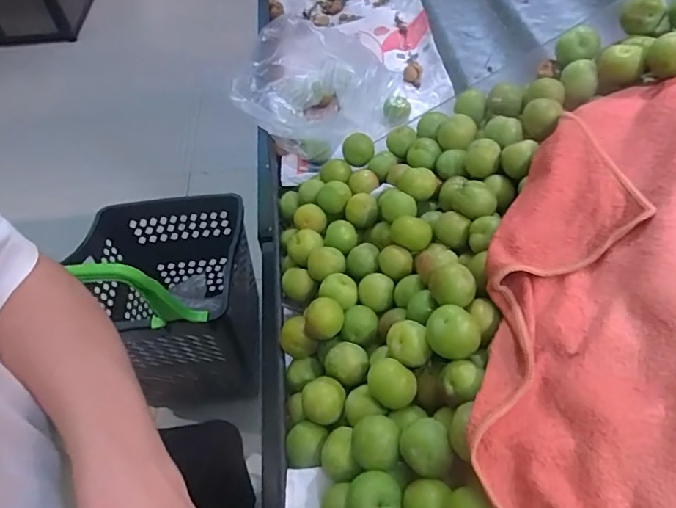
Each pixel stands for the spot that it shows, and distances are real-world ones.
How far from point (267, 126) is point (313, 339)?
0.968 feet

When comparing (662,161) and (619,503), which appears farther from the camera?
(662,161)

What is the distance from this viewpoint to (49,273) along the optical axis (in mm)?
370

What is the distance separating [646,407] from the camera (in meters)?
0.30

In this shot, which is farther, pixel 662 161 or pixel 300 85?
pixel 300 85

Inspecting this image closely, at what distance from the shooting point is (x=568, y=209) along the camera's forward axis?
1.335ft

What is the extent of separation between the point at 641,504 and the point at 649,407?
0.06 m

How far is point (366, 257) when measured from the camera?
1.606ft

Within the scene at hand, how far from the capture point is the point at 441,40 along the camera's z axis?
0.77 meters

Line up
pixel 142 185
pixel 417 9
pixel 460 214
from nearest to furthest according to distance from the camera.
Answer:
1. pixel 460 214
2. pixel 417 9
3. pixel 142 185

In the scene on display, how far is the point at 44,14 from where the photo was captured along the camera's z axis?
2.34m

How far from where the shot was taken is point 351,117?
23.37 inches

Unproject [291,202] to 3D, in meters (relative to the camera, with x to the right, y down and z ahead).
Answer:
(-0.058, -0.063, 0.588)

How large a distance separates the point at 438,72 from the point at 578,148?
359mm

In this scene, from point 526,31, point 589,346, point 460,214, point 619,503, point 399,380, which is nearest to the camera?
point 619,503

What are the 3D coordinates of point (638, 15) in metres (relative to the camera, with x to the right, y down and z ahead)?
(0.309, -0.245, 0.488)

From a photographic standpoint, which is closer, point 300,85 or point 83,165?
point 300,85

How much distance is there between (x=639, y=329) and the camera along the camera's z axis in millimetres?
332

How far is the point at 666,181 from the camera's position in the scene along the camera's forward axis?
373 millimetres

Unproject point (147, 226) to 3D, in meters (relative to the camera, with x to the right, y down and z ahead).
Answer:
(-0.513, -0.074, 1.279)

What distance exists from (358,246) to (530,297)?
180 mm

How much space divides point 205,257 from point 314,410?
1.05m

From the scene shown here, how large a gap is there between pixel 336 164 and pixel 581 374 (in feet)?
1.17
